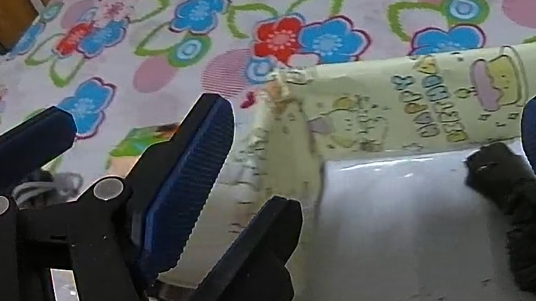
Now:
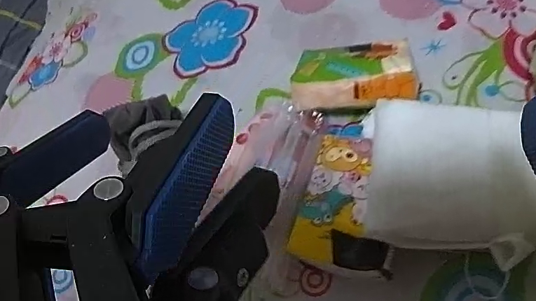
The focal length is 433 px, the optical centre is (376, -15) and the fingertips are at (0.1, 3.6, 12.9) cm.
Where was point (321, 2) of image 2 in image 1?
[160, 82]
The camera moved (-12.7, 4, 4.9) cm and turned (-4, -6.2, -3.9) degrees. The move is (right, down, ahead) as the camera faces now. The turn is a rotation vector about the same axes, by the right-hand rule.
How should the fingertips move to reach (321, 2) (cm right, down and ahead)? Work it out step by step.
Match in image 1: (160, 82)
Lens distortion: too large to triangulate
Depth by eye ≈ 35.0 cm
Right of the camera = (x - centre x) × depth / focal length = (321 - 376) × 35.0 / 433 = -4.4 cm
Down from the camera = (y - centre y) × depth / focal length = (2 - (-15)) × 35.0 / 433 = 1.4 cm
From the fingertips = (right, down, depth) - fingertips = (-4.4, 1.4, 35.0) - (0.1, 3.6, 12.9) = (-4.5, -2.2, 22.1) cm
Between the fingers? no
